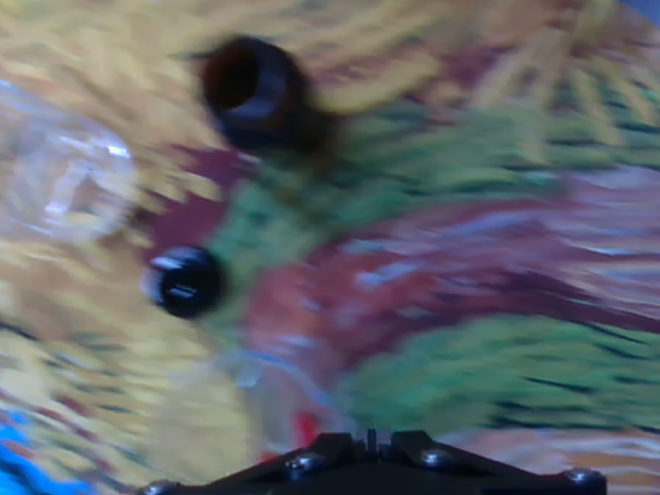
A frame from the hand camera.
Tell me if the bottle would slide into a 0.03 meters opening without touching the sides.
Nope.
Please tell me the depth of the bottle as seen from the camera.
0.319 meters or so.
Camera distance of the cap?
0.408 meters from the camera.
